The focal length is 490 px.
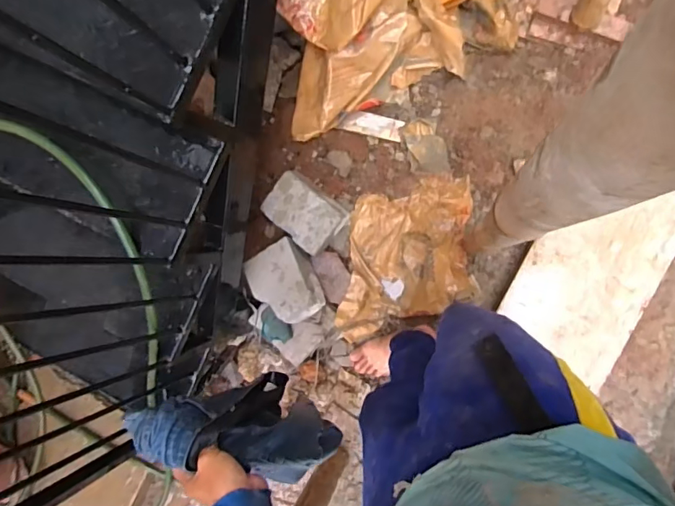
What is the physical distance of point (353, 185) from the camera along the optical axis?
133.9 centimetres

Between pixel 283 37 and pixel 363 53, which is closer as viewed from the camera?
pixel 363 53

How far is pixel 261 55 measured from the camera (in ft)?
2.776

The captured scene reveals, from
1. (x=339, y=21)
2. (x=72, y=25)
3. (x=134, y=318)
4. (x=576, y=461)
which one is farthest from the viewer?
(x=339, y=21)

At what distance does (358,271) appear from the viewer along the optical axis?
1.373 meters

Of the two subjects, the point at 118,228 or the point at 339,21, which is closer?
the point at 118,228

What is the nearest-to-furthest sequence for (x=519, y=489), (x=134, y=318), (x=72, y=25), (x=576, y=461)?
1. (x=519, y=489)
2. (x=576, y=461)
3. (x=72, y=25)
4. (x=134, y=318)

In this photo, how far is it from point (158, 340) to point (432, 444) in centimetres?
71.8

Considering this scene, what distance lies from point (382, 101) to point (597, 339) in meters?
0.813

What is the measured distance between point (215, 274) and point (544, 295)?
0.820 meters

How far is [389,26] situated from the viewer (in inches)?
46.44

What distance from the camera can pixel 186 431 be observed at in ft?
1.930

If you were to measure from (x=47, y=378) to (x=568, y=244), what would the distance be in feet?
4.846

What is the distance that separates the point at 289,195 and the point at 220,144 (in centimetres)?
41.6

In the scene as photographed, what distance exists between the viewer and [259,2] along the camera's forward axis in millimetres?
767

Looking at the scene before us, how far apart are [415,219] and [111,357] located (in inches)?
34.62

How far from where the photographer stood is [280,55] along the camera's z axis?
146.4cm

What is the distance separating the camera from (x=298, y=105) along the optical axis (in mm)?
1316

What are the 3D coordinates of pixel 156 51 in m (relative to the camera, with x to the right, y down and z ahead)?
(-0.244, -0.272, 0.656)

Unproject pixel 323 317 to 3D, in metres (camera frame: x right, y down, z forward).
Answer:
(-0.039, 0.178, 1.346)

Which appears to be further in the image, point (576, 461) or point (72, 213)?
point (72, 213)

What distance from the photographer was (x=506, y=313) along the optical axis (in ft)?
4.124

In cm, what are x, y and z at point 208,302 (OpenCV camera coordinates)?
(-28.7, 10.9, 108.1)
